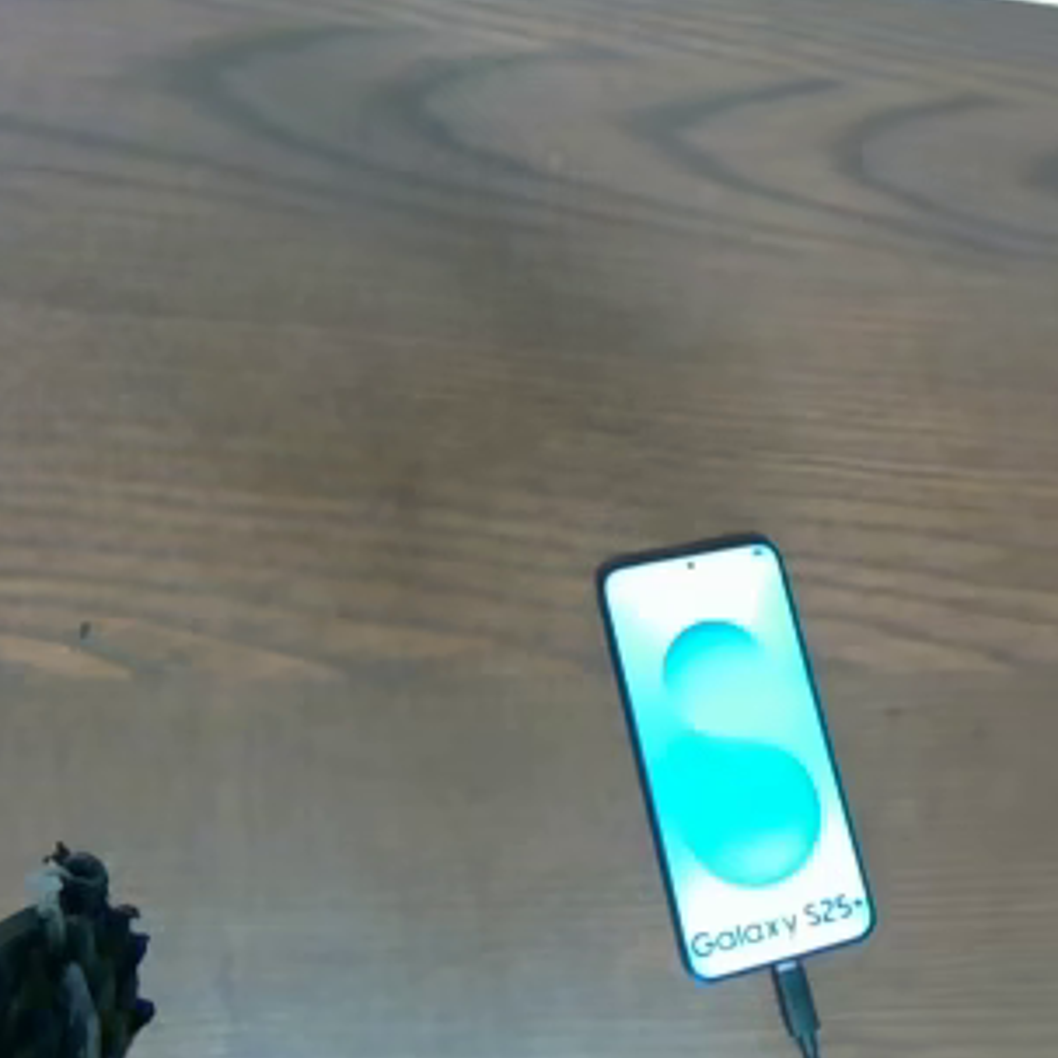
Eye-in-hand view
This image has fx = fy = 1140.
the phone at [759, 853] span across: 72 millimetres
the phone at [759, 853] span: 160 millimetres
